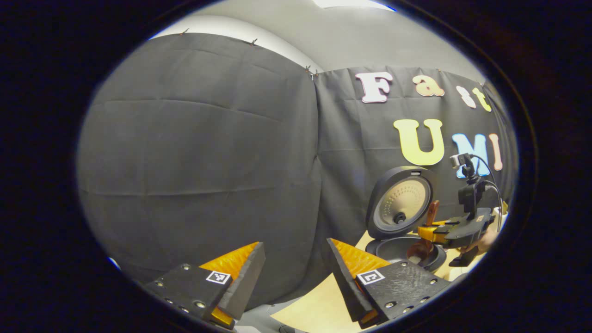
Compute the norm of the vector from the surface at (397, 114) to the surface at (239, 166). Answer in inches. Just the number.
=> 40.8
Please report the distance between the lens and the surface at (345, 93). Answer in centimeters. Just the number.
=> 98.8
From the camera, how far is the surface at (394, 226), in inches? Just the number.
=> 15.1
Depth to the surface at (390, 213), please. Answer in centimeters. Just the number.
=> 39.4
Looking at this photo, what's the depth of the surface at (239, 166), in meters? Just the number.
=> 0.617
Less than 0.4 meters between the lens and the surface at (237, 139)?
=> No.
